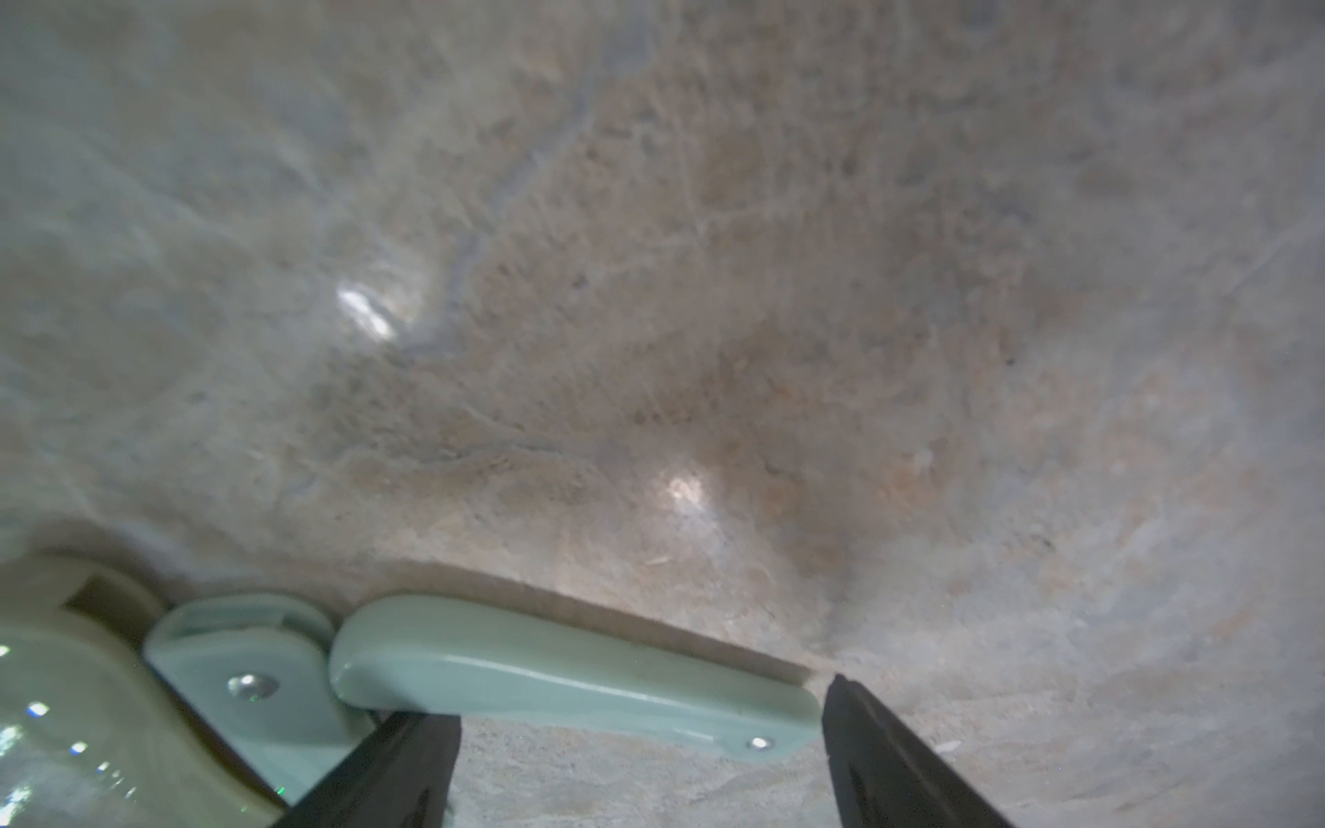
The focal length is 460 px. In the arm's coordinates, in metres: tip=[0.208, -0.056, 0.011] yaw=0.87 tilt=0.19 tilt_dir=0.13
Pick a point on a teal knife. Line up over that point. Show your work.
Teal knife: pixel (573, 673)
Where the gripper would land: (647, 695)
Gap right in the image ~ -0.013 m
Gap up in the image ~ 0.022 m
Image right, in the arm's axes = (cos(yaw), sin(yaw)) = (cos(0.87), sin(0.87)) = (0.645, 0.764)
Image up, in the arm's axes = (-sin(yaw), cos(yaw)) = (-0.764, 0.645)
Move = gap right * image right + gap up * image up = -0.013 * (0.645, 0.764) + 0.022 * (-0.764, 0.645) = (-0.025, 0.004) m
New position = tip + move = (0.208, -0.056) + (-0.025, 0.004) = (0.183, -0.052) m
Length of the move = sqrt((-0.025)**2 + 0.004**2) = 0.025 m
Lined up already (within 0.02 m)? 0.025 >= 0.02, so no
